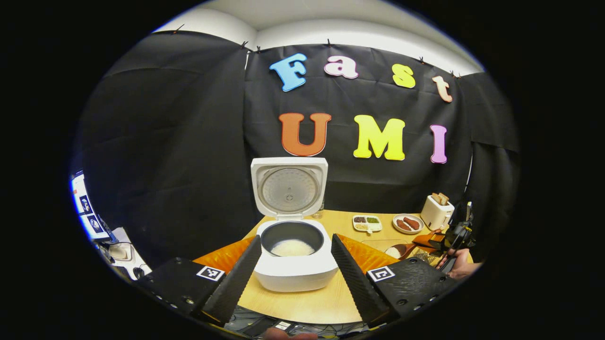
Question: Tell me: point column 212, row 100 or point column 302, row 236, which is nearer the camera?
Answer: point column 302, row 236

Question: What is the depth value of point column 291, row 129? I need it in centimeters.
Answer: 86.1cm

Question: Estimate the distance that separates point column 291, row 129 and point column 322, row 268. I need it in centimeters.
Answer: 80.2cm

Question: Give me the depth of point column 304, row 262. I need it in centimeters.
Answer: 27.4cm

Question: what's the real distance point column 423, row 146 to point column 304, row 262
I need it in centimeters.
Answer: 97.4cm

